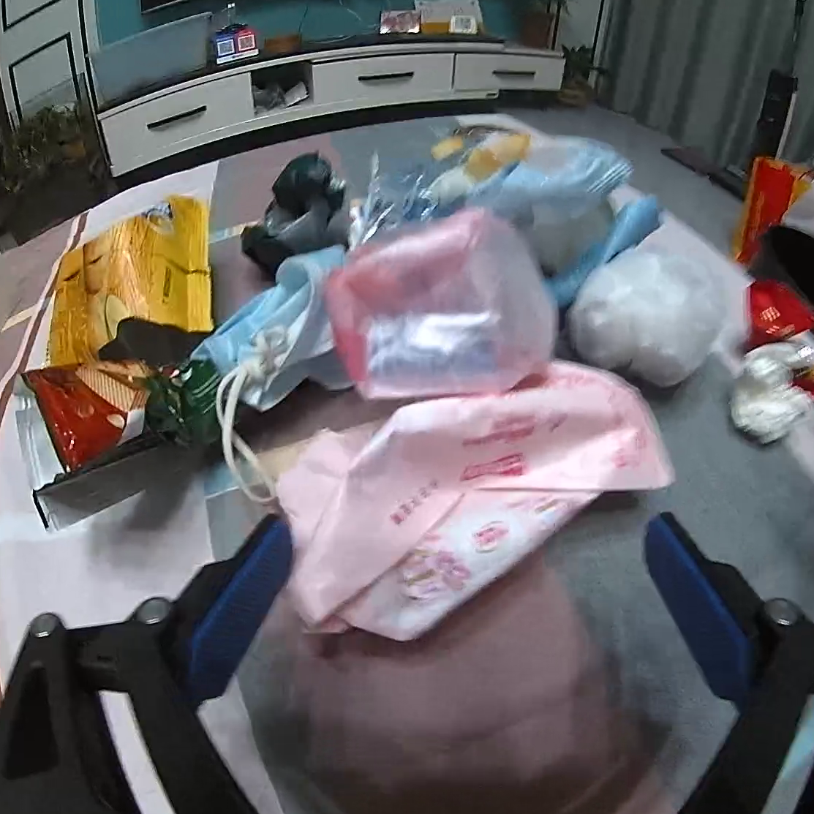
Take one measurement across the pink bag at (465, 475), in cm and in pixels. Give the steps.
Real size ≈ 5.6 cm
Opposite edges: (441, 399), (497, 575)
Size in the image = √((497 - 441)² + (575 - 399)²) = 185 px
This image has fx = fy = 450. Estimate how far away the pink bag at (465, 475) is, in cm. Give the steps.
Depth = focal length × real size / size in the image = 450 × 5.6 / 185 = 13.6 cm
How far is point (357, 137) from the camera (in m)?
0.42
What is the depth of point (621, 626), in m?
0.14
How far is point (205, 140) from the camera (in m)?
1.29
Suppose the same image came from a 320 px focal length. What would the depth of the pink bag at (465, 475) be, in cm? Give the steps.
Depth = focal length × real size / size in the image = 320 × 5.6 / 185 = 9.7 cm
